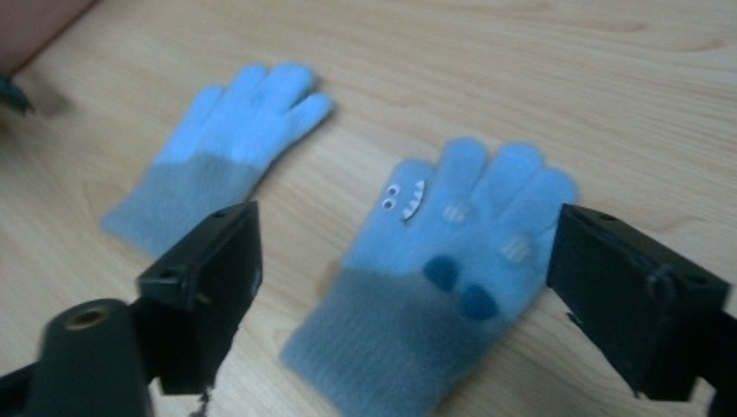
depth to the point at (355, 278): 0.164 meters
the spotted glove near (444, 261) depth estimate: 0.159 meters
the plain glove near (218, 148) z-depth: 0.198 meters
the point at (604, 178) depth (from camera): 0.162 meters
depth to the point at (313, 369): 0.150 meters
